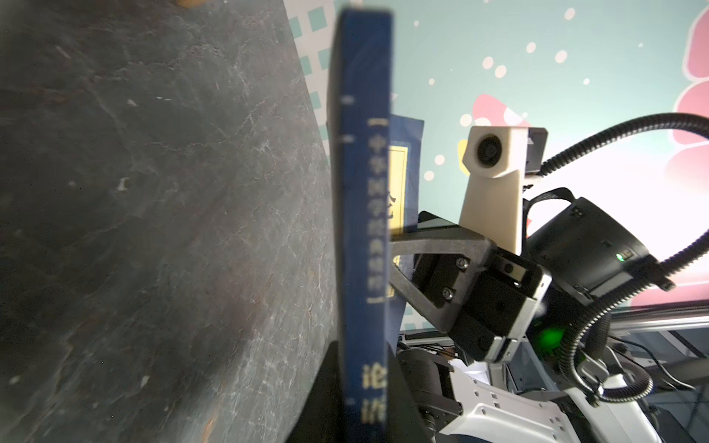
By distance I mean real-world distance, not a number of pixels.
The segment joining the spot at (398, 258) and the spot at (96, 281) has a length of fifteen centimetres.
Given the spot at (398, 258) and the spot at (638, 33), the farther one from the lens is the spot at (638, 33).
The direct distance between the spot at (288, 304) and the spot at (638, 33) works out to sixty-six centimetres.
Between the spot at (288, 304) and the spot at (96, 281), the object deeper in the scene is the spot at (288, 304).
